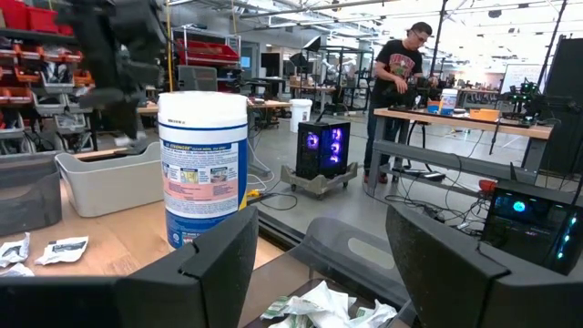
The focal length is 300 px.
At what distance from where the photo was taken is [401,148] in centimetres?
238.6

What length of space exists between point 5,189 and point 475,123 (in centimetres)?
205.5

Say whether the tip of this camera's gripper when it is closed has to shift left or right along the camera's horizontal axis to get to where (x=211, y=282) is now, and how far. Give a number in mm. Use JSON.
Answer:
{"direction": "left", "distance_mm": 28}

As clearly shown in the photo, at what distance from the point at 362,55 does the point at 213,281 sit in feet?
18.067

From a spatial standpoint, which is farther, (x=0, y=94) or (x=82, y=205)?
(x=0, y=94)

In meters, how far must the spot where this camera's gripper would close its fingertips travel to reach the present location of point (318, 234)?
0.261

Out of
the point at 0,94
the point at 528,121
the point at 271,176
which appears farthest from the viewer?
the point at 271,176

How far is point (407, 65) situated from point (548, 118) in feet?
3.999

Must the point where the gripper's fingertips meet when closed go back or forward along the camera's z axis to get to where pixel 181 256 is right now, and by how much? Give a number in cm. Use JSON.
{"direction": "back", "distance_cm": 4.3}

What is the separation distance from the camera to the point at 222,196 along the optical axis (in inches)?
14.82

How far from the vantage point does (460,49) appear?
172.33 inches

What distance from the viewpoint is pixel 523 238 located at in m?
1.683

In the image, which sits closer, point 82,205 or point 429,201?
point 82,205

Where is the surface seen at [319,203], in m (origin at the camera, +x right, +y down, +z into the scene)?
(0.250, 0.349, 2.720)

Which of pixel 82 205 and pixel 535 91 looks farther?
pixel 535 91

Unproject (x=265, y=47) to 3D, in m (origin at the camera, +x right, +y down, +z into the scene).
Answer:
(-0.476, -2.113, 5.289)

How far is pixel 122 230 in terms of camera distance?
46.8 centimetres

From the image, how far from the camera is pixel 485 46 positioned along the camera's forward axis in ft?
13.852

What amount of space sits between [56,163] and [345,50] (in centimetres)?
520.6

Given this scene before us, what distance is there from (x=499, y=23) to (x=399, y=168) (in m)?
2.840

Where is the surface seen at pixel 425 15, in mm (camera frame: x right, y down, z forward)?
(2143, -2411, 4690)

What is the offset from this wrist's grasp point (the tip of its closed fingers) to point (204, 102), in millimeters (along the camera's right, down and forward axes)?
(-112, -92, 233)

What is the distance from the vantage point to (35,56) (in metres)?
2.067

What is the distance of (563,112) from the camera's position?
1.741m

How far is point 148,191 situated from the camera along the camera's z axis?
1.814 feet

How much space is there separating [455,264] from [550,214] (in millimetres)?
2072

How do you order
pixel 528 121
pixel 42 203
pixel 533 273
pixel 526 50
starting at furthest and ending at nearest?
pixel 526 50, pixel 528 121, pixel 42 203, pixel 533 273
